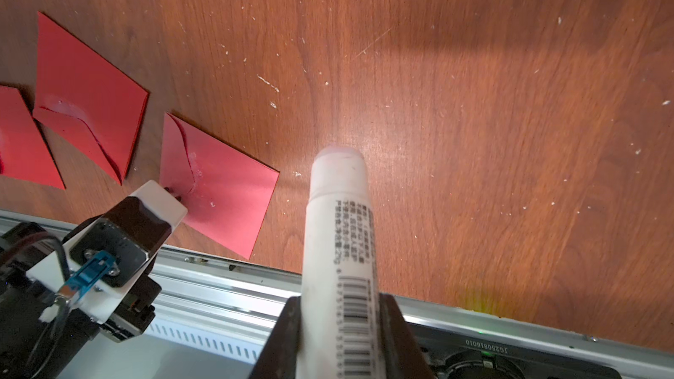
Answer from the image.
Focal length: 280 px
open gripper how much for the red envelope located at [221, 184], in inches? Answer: 4.1 inches
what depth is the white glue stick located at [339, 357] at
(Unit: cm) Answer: 6.7 centimetres
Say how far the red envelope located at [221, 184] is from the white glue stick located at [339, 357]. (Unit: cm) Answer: 21.4 centimetres
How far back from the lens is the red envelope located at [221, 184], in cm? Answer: 25.2 centimetres
